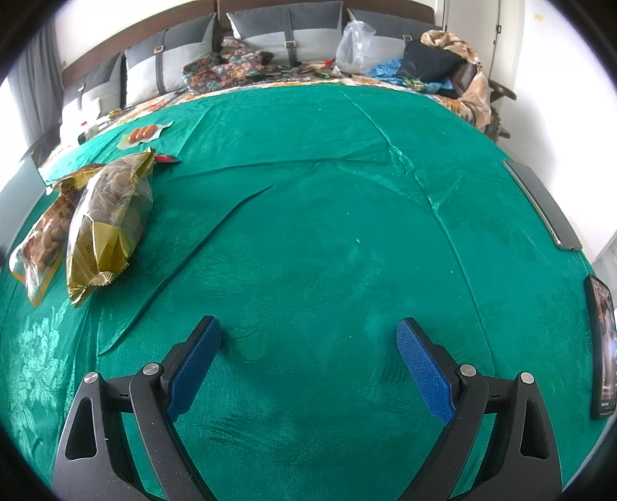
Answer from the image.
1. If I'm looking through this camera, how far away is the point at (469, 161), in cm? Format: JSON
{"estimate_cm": 23.1}
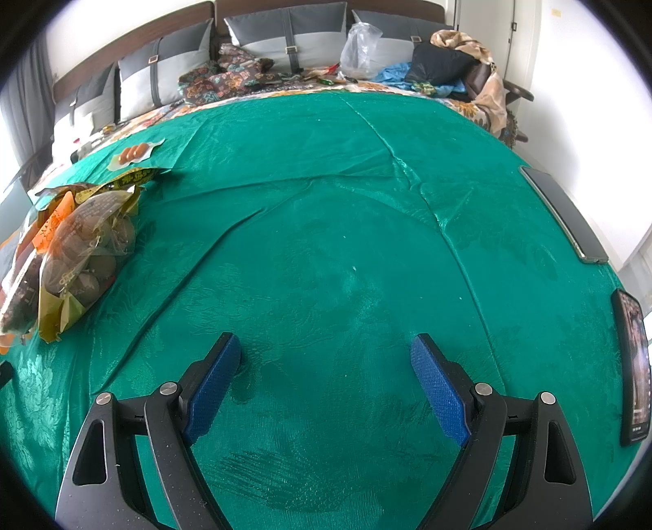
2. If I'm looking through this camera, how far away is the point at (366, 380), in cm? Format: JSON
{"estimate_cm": 10.9}
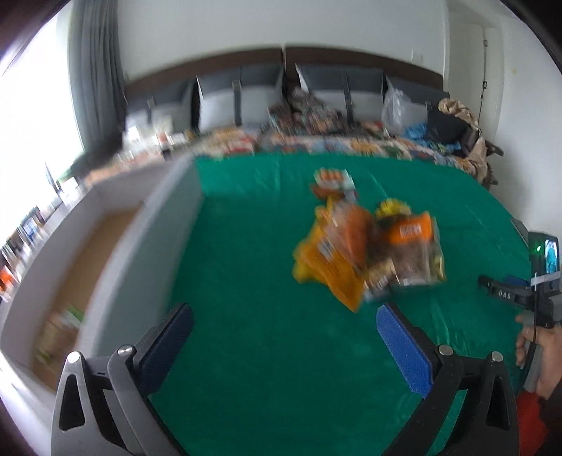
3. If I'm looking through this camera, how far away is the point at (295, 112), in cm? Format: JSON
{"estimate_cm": 108.2}
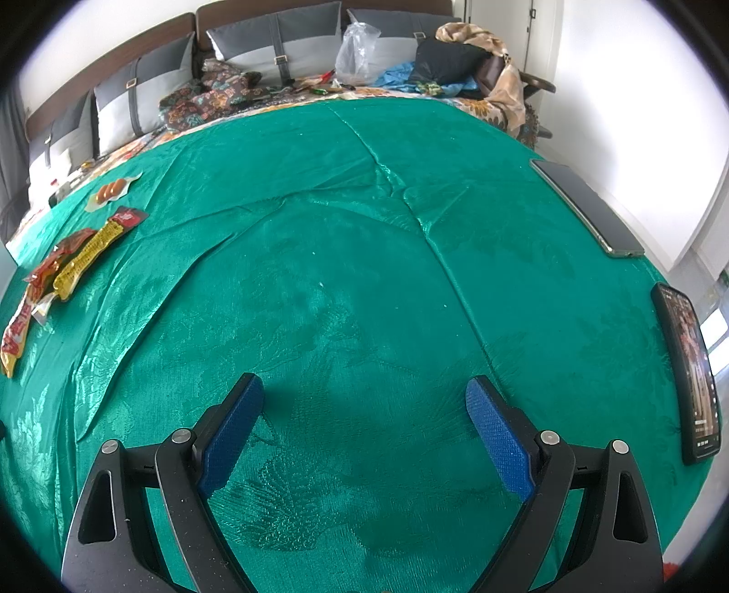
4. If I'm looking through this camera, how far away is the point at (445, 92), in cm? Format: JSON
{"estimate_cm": 77.3}
